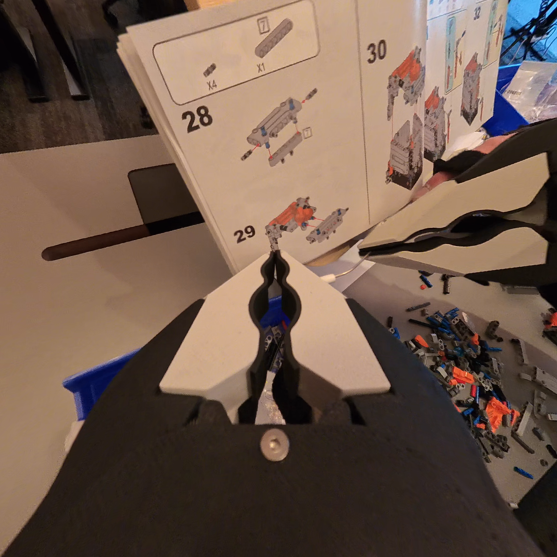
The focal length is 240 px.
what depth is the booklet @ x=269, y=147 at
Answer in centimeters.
11.9 centimeters, roughly.
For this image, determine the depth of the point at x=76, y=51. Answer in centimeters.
Looks like 136.5 centimeters.
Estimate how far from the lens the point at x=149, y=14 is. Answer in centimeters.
Maybe 83.5 centimeters.
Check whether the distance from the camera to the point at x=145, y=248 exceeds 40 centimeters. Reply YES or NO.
NO.
